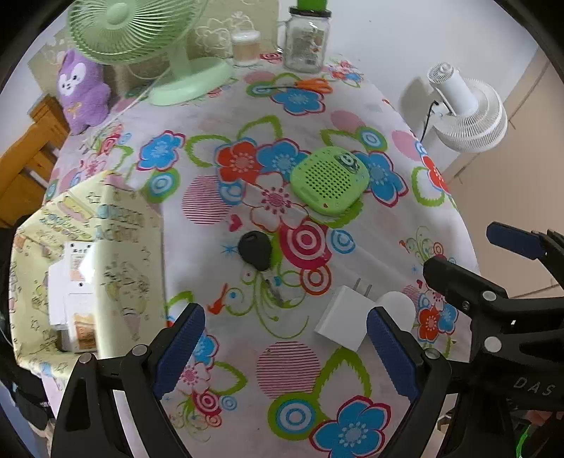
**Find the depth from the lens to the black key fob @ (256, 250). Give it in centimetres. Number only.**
20.2

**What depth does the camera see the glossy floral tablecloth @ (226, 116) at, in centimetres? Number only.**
26.5

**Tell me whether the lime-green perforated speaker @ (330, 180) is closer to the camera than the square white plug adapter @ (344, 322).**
No.

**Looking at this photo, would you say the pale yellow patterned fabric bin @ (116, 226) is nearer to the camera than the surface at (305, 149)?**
Yes.

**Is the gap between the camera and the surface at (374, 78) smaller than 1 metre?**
Yes.

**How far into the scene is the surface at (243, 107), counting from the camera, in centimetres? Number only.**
27.2

